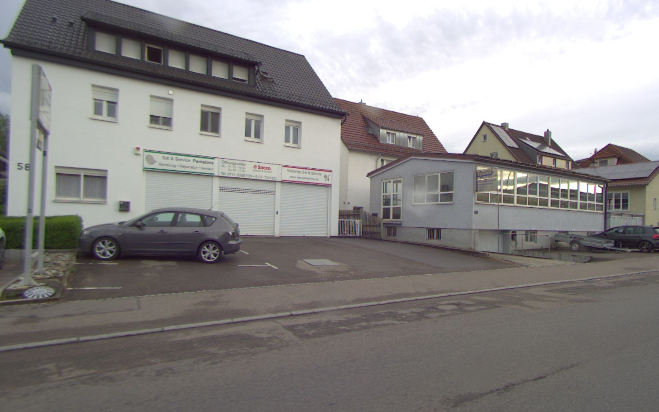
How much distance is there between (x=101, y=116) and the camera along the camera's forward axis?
1559 centimetres

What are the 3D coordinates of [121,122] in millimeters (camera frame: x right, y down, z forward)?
(-8684, -3350, 15917)

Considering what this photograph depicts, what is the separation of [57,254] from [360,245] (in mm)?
9847

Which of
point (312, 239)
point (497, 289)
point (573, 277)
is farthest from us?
point (312, 239)

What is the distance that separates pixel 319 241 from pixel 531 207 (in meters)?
13.8

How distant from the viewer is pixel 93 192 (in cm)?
1567

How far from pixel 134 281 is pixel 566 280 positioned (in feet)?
35.4

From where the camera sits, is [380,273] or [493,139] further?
[493,139]

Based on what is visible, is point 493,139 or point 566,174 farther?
point 493,139

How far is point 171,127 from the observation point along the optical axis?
16.9 metres

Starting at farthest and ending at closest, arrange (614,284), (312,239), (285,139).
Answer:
1. (285,139)
2. (312,239)
3. (614,284)

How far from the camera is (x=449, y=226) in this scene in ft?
66.0

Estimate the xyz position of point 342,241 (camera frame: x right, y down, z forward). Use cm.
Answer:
(57, 149, 1606)

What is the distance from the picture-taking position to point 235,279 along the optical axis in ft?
28.0

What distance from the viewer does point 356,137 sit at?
100 feet

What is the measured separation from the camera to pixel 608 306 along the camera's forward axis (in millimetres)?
6661

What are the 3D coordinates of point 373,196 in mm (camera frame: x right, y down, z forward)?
(3106, -607, 26233)

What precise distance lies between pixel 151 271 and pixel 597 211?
28442 mm

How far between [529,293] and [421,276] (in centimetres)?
258

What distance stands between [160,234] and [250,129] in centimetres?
971

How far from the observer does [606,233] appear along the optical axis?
2162 cm

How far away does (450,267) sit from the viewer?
447 inches

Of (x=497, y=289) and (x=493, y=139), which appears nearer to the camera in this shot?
(x=497, y=289)
